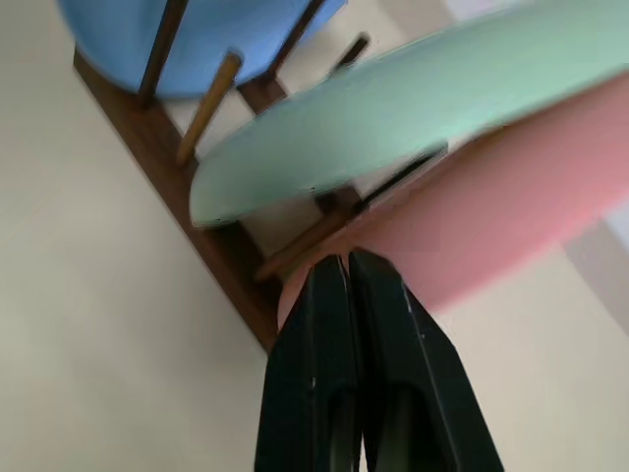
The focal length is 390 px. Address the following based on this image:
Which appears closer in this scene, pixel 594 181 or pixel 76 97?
pixel 594 181

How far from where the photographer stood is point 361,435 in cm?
6.4

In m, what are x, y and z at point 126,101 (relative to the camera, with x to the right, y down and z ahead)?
(-0.102, -0.074, 0.215)

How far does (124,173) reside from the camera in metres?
0.216

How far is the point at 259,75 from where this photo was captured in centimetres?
25.8

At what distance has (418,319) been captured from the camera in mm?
68

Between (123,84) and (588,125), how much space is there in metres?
0.213

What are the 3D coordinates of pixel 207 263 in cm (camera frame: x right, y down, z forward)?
(-5.5, 1.5, 21.2)

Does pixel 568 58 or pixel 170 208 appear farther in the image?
pixel 170 208

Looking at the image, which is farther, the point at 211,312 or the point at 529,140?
the point at 211,312

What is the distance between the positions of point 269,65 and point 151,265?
14.8 centimetres

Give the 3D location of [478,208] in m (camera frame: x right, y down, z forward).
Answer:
(0.041, -0.006, 0.095)

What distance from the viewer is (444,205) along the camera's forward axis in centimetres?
9.9

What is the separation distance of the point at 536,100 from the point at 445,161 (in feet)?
0.098

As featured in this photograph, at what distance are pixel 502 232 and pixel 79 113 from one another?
222mm

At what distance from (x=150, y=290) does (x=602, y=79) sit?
0.196 m

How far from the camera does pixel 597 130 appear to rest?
0.085m

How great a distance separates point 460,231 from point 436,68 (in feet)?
0.127

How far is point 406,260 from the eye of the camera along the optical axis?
9.8cm

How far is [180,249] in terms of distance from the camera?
0.714 feet

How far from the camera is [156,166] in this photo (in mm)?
210
